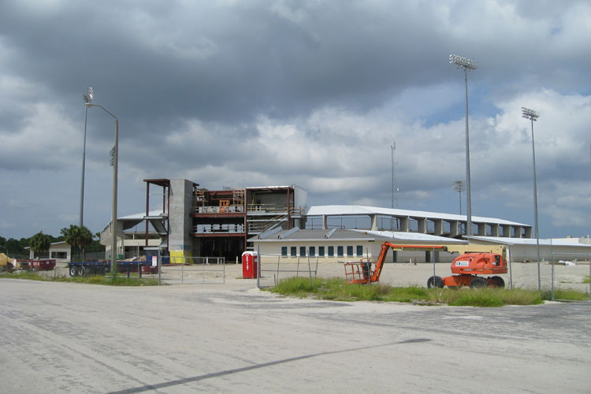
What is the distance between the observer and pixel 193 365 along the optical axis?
320 inches

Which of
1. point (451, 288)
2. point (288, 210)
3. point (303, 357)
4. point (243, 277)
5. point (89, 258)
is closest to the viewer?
point (303, 357)

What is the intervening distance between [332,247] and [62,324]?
46.4 m

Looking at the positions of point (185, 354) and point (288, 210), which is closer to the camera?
point (185, 354)

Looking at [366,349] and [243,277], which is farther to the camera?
[243,277]

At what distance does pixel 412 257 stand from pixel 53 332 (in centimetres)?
5683

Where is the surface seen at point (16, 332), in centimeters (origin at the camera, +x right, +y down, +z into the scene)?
(-661, 322, 1140)

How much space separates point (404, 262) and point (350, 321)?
49.8m

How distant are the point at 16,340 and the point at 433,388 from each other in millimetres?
8746

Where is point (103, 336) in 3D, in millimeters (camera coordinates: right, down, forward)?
(-4377, 3173, 10992)

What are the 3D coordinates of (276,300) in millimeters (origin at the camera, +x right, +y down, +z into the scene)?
(-813, 4361, 20281)

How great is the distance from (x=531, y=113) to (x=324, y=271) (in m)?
41.0

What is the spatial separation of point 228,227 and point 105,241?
2007cm

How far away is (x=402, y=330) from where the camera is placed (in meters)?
12.1

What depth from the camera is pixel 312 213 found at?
243ft

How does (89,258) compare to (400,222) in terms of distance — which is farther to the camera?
(400,222)

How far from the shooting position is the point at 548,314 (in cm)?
1528

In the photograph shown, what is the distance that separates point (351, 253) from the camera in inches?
2233

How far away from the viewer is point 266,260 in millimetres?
61812

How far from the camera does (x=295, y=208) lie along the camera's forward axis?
71.9 m

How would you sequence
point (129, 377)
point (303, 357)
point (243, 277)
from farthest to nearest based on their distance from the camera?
1. point (243, 277)
2. point (303, 357)
3. point (129, 377)

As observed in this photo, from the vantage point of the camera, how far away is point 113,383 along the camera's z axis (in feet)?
23.1

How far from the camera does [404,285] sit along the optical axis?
25.8 meters
